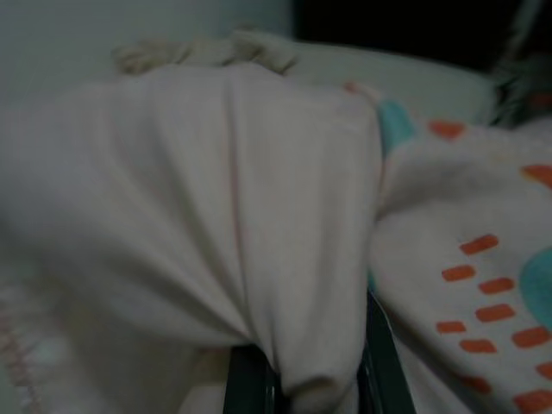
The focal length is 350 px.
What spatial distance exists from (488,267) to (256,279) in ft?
0.220

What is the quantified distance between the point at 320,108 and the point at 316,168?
20mm

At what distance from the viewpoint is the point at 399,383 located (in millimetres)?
64

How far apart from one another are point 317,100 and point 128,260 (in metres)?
0.061

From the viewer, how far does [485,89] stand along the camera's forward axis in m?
0.952

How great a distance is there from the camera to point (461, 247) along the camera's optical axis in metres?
0.099

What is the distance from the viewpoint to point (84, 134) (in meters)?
0.095

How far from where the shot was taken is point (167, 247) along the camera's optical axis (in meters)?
0.075

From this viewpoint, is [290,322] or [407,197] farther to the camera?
[407,197]

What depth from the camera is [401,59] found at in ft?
3.117

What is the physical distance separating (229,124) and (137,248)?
0.036 meters

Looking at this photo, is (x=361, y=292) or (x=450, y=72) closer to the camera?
(x=361, y=292)

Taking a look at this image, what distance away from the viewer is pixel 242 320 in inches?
2.73

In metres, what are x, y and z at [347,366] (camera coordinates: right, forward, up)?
(0.012, 0.063, -0.029)

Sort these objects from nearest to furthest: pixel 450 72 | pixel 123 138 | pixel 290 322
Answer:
pixel 290 322 → pixel 123 138 → pixel 450 72

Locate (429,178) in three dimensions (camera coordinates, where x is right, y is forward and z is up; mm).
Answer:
(43, 100, 8)

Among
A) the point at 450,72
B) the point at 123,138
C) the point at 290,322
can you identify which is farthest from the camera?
the point at 450,72

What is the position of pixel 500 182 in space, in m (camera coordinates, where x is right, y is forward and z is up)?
(0.065, 0.102, 0.007)

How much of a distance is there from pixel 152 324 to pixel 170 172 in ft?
0.112

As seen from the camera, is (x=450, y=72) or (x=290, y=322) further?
(x=450, y=72)

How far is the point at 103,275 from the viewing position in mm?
80

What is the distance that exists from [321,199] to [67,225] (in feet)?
0.198

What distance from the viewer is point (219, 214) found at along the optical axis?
7.4cm
